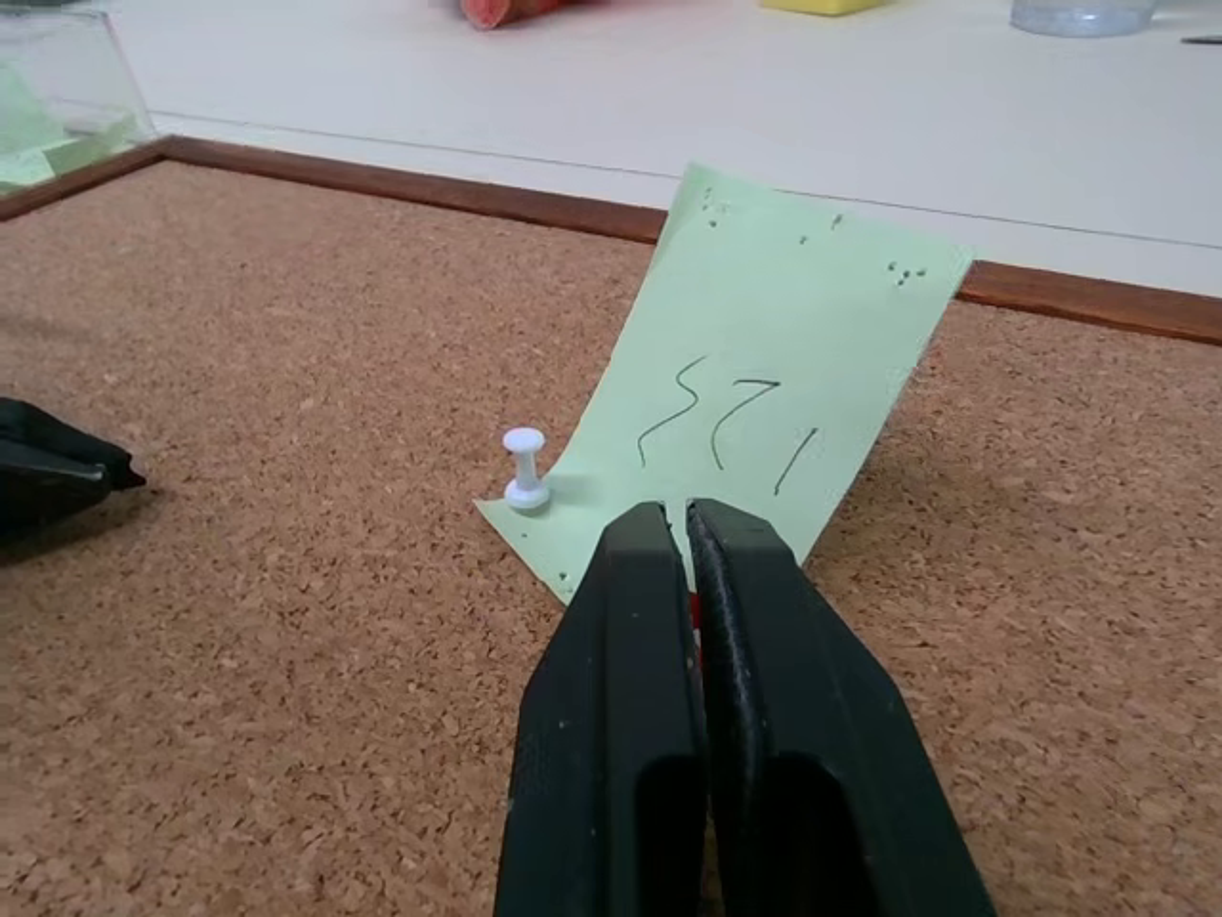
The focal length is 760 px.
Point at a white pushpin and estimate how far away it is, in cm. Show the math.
Location: (524, 469)
Opposite edges: (524, 428), (527, 508)
Size in the image = sqrt((527 - 524)^2 + (508 - 428)^2) = 80 px
Actual size ≈ 1.4 cm
Depth = focal length * actual size / size in the image = 760 * 1.4 / 80 = 13.3 cm
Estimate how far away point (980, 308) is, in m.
0.17
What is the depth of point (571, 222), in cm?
21.7
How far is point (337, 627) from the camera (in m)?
0.11
